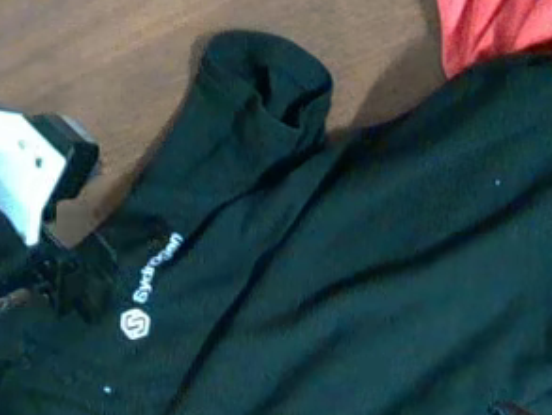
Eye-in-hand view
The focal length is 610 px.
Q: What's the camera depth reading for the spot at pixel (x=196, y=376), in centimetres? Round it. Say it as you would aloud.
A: Forty-five centimetres
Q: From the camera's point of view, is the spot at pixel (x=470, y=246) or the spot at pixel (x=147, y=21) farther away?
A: The spot at pixel (x=147, y=21)
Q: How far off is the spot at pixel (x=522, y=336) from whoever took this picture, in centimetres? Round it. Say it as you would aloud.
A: Forty centimetres
